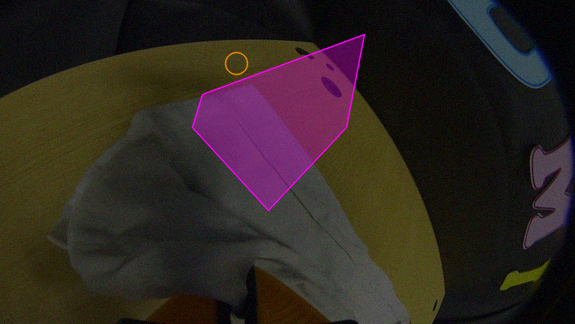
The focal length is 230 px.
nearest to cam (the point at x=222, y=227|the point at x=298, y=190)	the point at x=222, y=227
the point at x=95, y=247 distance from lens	9 cm
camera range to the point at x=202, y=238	14 cm
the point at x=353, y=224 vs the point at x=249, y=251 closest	the point at x=249, y=251
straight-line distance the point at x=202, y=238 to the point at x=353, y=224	20 cm
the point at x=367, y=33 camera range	35 cm
